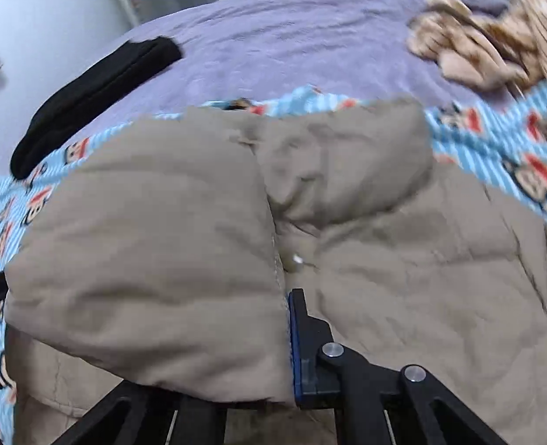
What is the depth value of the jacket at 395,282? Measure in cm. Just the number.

16.9

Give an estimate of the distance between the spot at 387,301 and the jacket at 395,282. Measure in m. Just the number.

0.016

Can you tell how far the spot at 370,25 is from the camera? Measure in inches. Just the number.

20.4

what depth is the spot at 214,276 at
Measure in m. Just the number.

0.073

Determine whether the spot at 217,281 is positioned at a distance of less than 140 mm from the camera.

yes

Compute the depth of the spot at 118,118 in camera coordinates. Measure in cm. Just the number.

41.4

